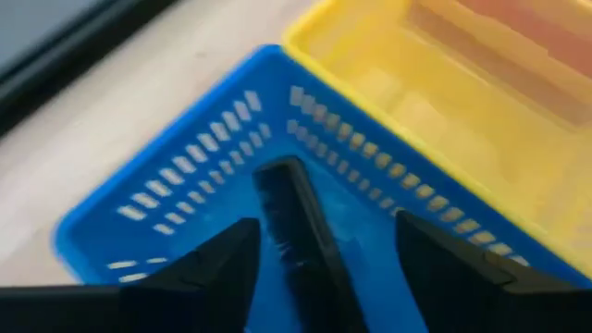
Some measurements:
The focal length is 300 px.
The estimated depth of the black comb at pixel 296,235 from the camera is 14.9 centimetres.
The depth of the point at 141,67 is 19.3 centimetres.
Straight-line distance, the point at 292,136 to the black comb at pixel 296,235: 5.4 centimetres.
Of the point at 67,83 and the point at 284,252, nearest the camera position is the point at 284,252.
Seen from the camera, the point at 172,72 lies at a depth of 19.1 centimetres.
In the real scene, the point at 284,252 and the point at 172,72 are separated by 13.3 centimetres, point to point.
